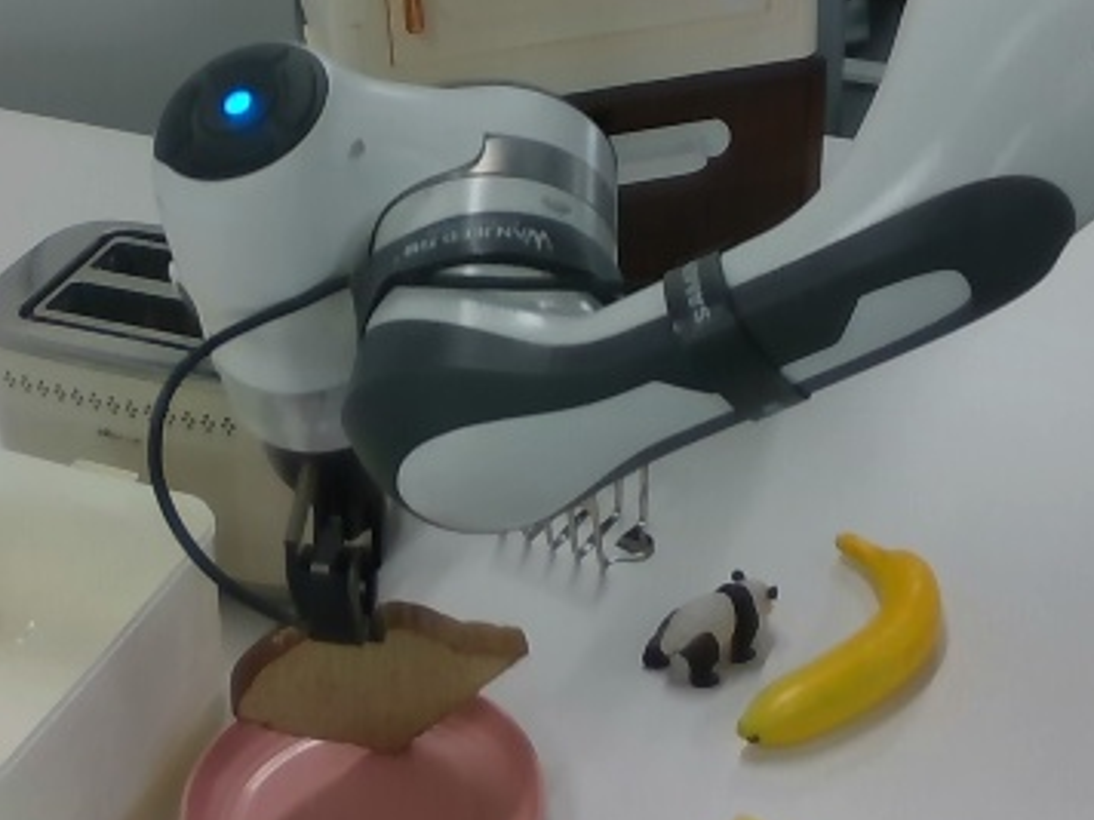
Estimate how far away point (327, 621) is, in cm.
88.6
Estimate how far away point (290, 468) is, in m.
0.839
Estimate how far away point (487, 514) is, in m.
0.663
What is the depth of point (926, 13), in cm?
60.3
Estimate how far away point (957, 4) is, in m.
0.595
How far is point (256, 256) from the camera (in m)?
0.696
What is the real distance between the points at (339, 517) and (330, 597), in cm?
3.8
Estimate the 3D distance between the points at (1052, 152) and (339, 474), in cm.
36.0
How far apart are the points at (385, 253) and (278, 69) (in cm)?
7.9
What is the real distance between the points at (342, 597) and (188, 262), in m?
0.212
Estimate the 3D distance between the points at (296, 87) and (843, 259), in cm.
20.9
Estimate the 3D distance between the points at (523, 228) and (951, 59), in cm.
16.1
